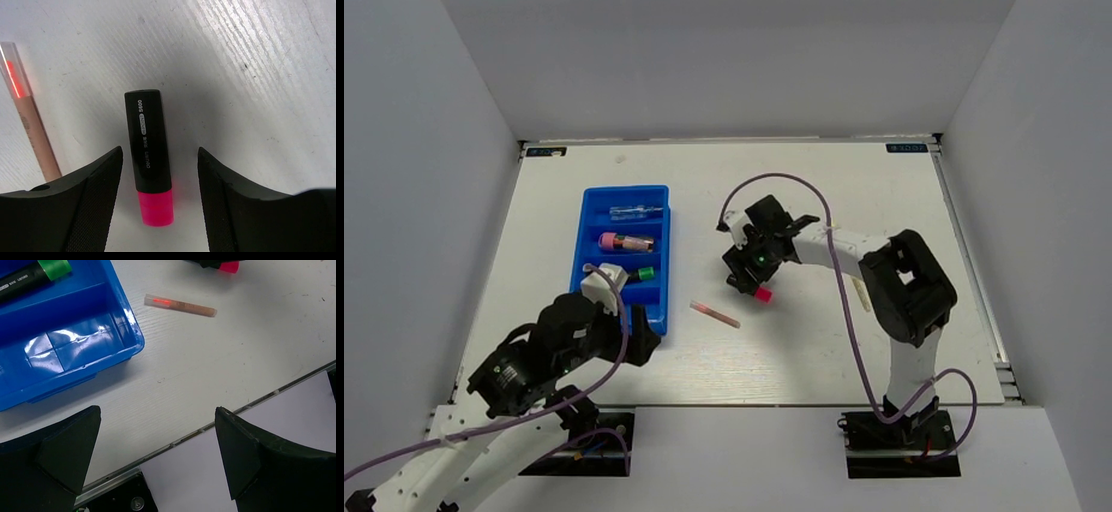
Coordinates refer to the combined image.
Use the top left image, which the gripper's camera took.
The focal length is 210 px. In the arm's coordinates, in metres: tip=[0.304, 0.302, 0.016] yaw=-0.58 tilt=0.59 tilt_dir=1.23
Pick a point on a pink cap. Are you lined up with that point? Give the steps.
Pink cap: at (156, 209)
Spot straight below the gripper: (159, 152)
Offset right in the image ≈ -0.001 m
Offset up in the image ≈ -0.042 m
Image right, in the arm's axes = (cos(yaw), sin(yaw)) = (cos(-0.58), sin(-0.58)) = (0.836, -0.548)
Image up, in the arm's axes = (-sin(yaw), cos(yaw)) = (0.548, 0.836)
Move = offset right × image right + offset up × image up = -0.001 × (0.836, -0.548) + (-0.042) × (0.548, 0.836) = (-0.024, -0.035) m
New position = tip + move = (0.304, 0.302) + (-0.024, -0.035) = (0.280, 0.267) m
Distance to move = √((-0.024)² + (-0.035)²) = 0.042 m
Lined up (within 0.02 m)? 0.042 ≥ 0.02, so no
